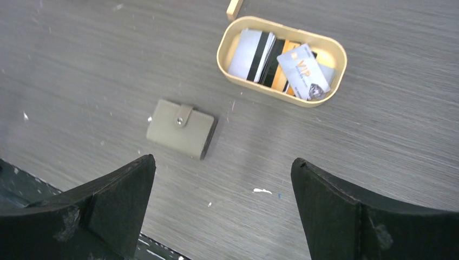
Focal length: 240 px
### How far apart sideways are the gripper tips and the card holder seen at (x=182, y=127), and in what direction?
[A] left 0.069 meters
[B] right 0.069 meters
[A]

### How much farther forward along the approach axis is the card holder seen at (x=182, y=127) than the fingertips?
[A] 0.175 meters
[B] 0.088 meters
[A]

